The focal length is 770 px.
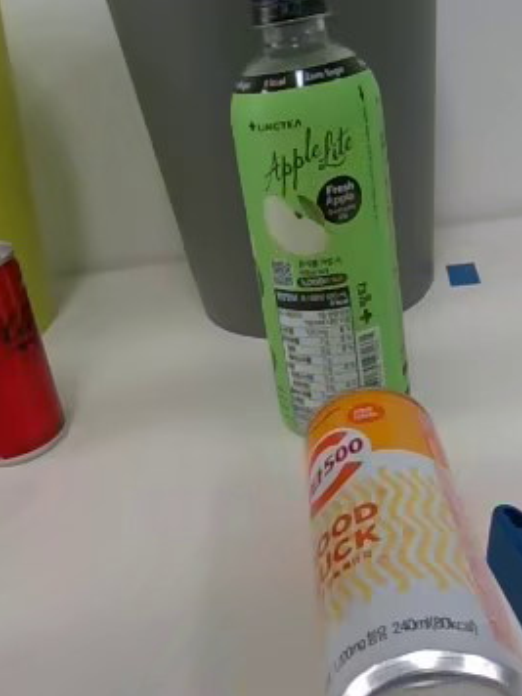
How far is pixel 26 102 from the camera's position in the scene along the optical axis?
588mm

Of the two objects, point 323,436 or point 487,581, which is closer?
point 487,581

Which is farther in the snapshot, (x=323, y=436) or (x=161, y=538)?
(x=161, y=538)

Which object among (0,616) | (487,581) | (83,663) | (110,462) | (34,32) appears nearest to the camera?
(487,581)

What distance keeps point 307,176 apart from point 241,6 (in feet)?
0.40

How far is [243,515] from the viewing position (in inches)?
12.83

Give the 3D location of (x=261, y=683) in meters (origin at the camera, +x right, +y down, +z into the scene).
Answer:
(0.000, 0.107, 0.249)

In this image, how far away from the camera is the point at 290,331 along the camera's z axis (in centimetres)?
34.1

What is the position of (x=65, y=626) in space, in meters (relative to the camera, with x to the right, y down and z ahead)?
(-0.072, 0.103, 0.282)

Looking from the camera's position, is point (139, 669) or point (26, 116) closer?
point (139, 669)

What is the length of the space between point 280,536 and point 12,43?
44.8cm

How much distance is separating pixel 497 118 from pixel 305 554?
404 millimetres

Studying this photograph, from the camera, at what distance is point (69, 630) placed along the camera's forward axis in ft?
0.92

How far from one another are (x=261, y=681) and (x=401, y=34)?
32.4 centimetres

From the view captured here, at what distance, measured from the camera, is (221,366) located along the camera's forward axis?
453 millimetres

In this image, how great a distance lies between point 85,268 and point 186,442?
31.2cm

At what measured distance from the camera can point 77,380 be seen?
0.46m

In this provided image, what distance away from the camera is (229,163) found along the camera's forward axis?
0.42 metres

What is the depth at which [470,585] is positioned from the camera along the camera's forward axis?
0.21 meters

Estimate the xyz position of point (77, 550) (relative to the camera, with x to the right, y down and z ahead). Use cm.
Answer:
(-7.7, 8.5, 32.0)

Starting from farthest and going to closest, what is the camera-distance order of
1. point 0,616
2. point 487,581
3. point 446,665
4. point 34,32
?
1. point 34,32
2. point 0,616
3. point 487,581
4. point 446,665

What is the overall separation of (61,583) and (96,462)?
0.08 metres

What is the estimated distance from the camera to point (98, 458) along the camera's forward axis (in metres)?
0.38
